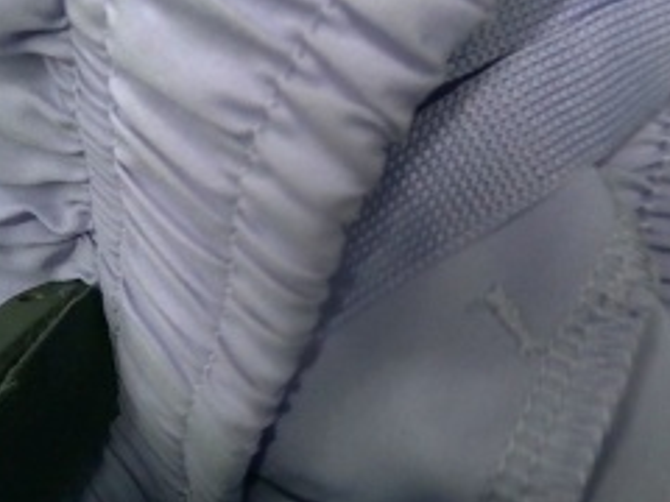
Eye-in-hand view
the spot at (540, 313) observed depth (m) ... 0.07
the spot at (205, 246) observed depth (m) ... 0.06
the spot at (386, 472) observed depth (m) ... 0.07
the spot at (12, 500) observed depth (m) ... 0.07
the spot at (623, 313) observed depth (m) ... 0.07
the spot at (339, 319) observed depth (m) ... 0.07
